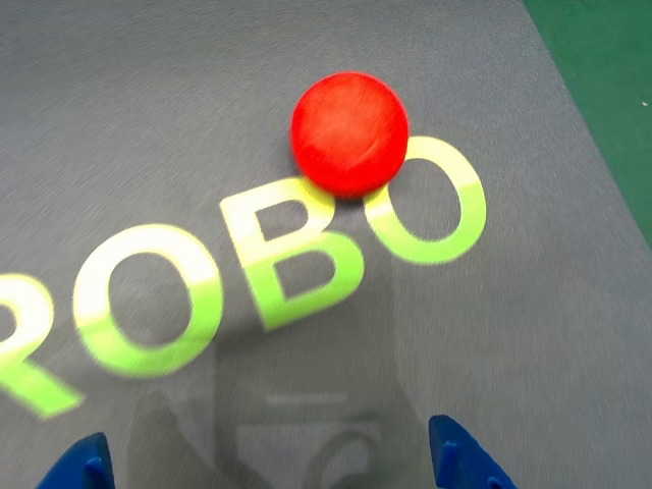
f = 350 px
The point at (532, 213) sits 15 cm from the camera.
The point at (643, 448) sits 14 cm from the camera.
